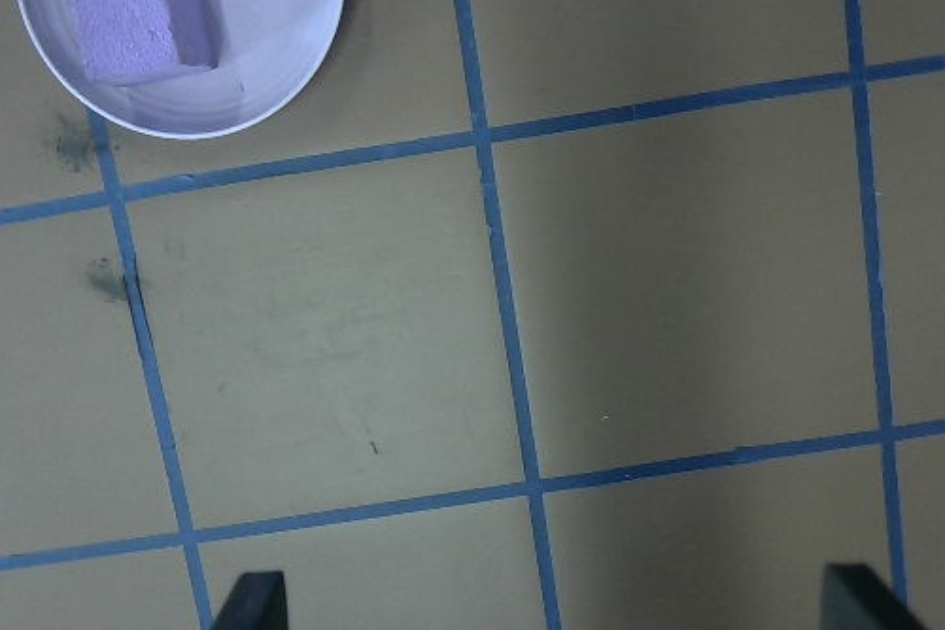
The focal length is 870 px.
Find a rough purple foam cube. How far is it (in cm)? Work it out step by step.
Position in the image: (140, 12)
Opposite edges: (77, 34), (205, 6)
Size in the image = sqrt((205 - 77)^2 + (34 - 6)^2) = 131 px
True size: about 7.6 cm
Distance from the camera = focal length * true size / size in the image = 870 * 7.6 / 131 = 50.5 cm
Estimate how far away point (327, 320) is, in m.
0.579
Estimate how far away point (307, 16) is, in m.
0.541
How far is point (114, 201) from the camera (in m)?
0.568
